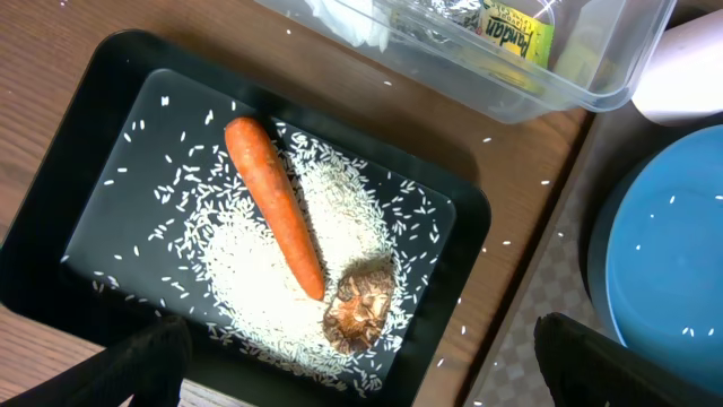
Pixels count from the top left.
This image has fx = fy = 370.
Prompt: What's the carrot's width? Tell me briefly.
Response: 23mm, roughly.

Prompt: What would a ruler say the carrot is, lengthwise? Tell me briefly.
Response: Estimated 127mm.

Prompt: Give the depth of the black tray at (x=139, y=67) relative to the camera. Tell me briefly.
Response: 252mm from the camera.

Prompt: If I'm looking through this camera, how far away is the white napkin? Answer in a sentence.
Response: The depth is 242mm.

